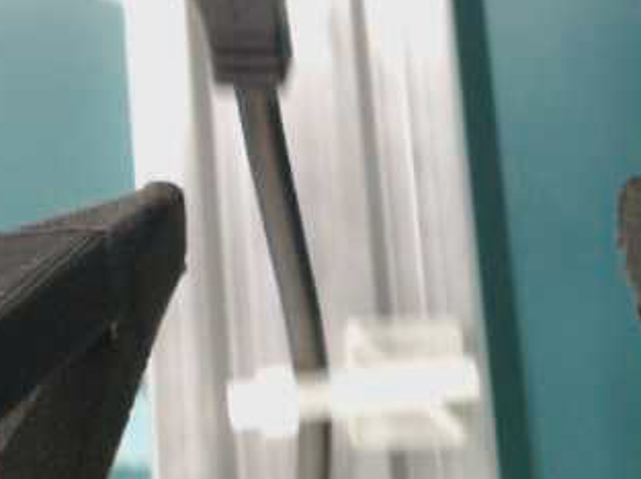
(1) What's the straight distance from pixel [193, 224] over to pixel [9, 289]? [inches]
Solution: 5.8 in.
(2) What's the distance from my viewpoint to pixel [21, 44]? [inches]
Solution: 10.5 in.
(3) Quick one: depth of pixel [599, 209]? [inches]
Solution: 10.4 in.
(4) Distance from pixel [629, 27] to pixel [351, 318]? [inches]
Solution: 3.3 in.
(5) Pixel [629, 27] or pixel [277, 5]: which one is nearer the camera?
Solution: Pixel [277, 5].
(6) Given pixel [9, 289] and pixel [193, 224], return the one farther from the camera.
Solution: Pixel [193, 224].
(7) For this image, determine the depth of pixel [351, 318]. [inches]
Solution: 9.9 in.
